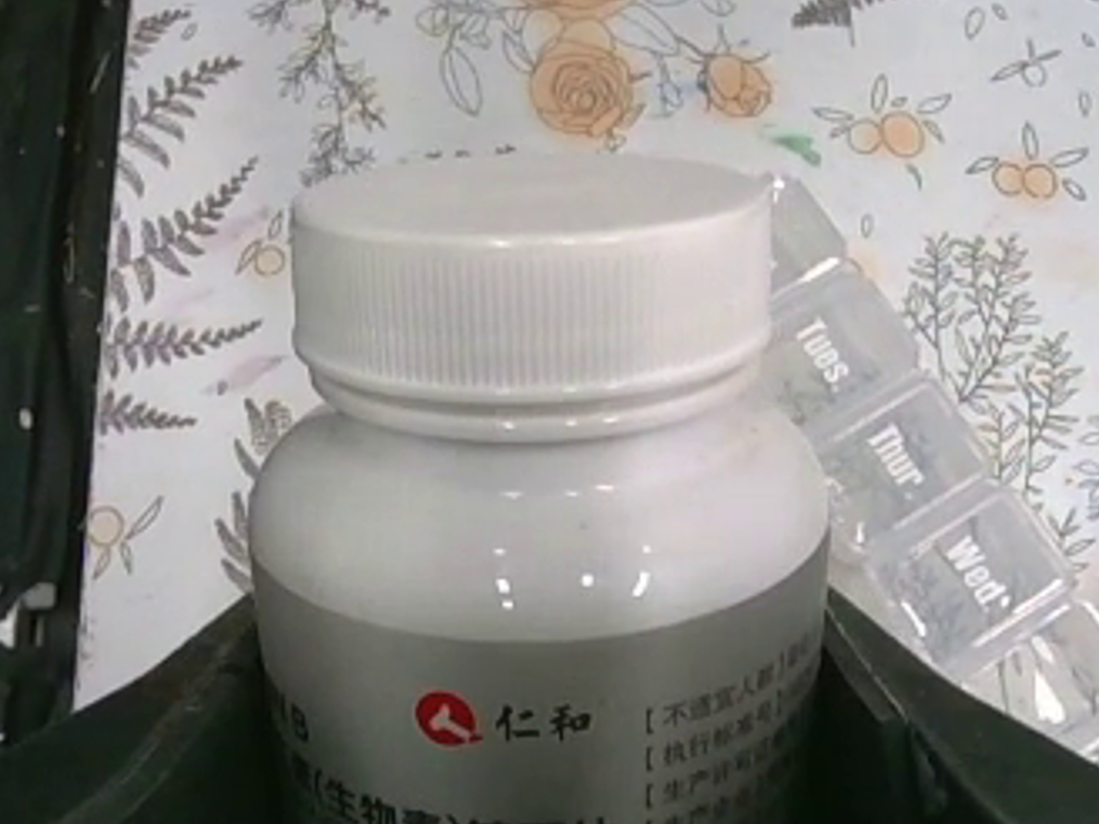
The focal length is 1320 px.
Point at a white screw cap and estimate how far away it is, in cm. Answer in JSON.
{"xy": [534, 303], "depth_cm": 9.1}
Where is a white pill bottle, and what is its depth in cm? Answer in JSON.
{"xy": [531, 725], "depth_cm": 9.6}
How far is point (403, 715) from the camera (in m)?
0.098
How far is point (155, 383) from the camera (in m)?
0.303
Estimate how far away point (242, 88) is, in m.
0.328
